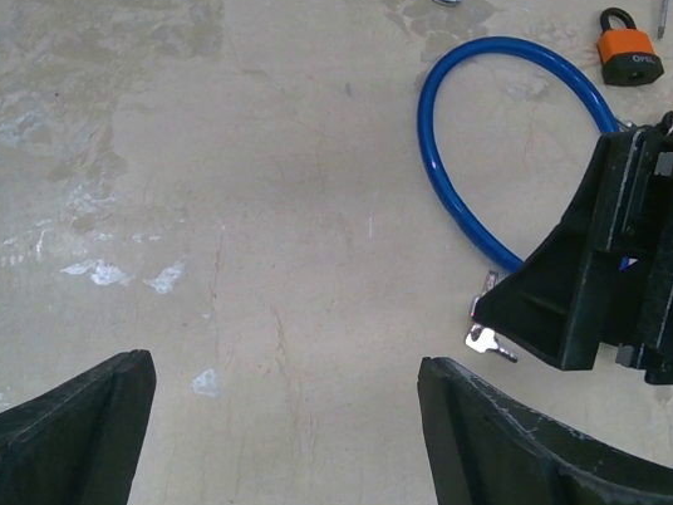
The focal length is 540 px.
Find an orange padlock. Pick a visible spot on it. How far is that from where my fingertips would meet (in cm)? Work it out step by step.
Where the fingertips would meet: at (284, 366), depth ≈ 14.8 cm
Orange padlock: at (632, 68), depth ≈ 43.4 cm
Ahead = object depth - fingertip depth = 43.4 - 14.8 = 28.6 cm
Right of the fingertips ≈ 26.7 cm
Down from the fingertips ≈ -19.4 cm
Distance = √(ahead² + right² + down²) = √(28.6² + 26.7² + (-19.4)²) = 43.7 cm
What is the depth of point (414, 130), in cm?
40.2
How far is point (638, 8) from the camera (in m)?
0.481
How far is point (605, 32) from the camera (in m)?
0.446
